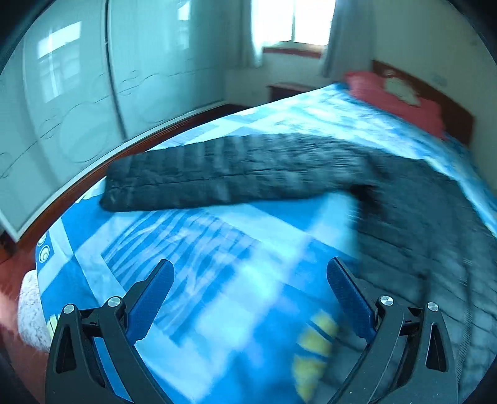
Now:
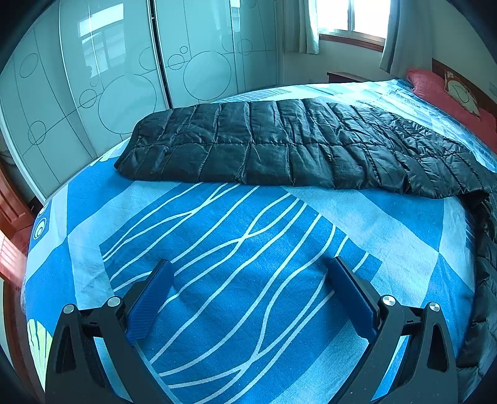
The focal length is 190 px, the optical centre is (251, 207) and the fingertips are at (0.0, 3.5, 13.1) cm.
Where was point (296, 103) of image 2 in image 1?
[215, 144]
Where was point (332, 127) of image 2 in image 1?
[236, 162]
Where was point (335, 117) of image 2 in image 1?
[242, 152]
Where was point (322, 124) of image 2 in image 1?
[232, 159]
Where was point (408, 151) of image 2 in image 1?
[294, 167]
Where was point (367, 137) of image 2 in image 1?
[261, 164]
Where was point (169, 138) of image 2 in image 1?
[133, 181]
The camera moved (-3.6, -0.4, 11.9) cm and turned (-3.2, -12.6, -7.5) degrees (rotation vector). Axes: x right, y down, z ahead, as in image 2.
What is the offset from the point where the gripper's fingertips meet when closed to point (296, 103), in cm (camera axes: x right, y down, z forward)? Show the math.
Same point in image 1: (215, 144)
Lens distortion: too large to triangulate
Depth ≈ 23.0 cm
Right of the camera ≈ 6.3 cm
Down from the camera ≈ -14.5 cm
From the fingertips = (right, down, depth) − fingertips = (6.3, -14.5, 23.0) − (0.0, 3.5, 13.1) = (6.3, -18.0, 9.9) cm
Would closing now pinch that exact spot? no
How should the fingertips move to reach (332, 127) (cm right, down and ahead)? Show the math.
Same point in image 1: (236, 162)
Lens distortion: too large to triangulate
Depth ≈ 18.8 cm
Right of the camera ≈ 9.2 cm
Down from the camera ≈ -9.1 cm
From the fingertips = (right, down, depth) − fingertips = (9.2, -9.1, 18.8) − (0.0, 3.5, 13.1) = (9.2, -12.6, 5.7) cm
Would closing now pinch that exact spot? no
